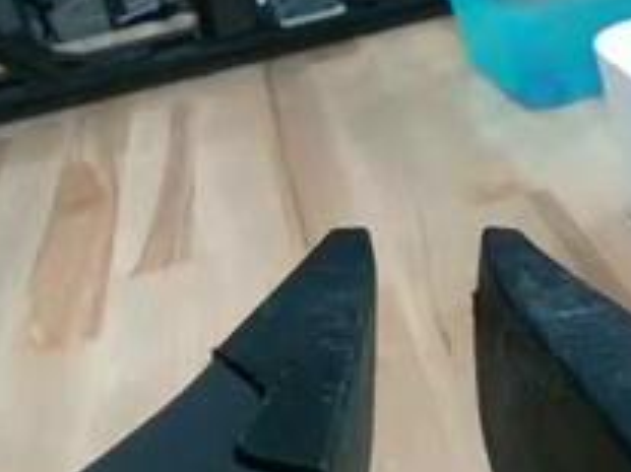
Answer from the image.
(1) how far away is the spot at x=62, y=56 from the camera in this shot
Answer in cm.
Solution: ~71.8 centimeters
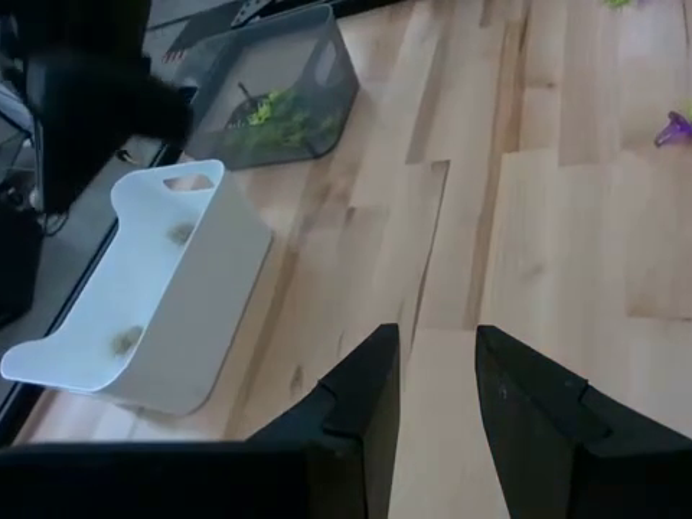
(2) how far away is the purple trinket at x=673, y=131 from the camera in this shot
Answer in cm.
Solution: ~30.2 centimeters
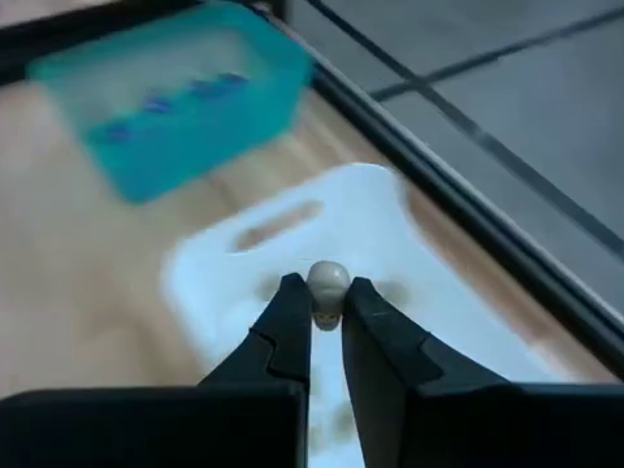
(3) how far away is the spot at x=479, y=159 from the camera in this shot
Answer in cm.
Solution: ~165.2 centimeters
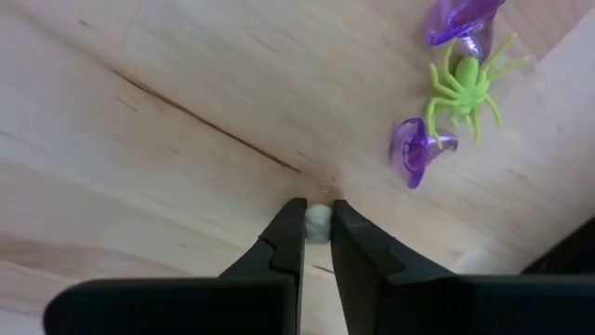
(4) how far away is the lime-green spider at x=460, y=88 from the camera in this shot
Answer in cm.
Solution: ~8.8 centimeters
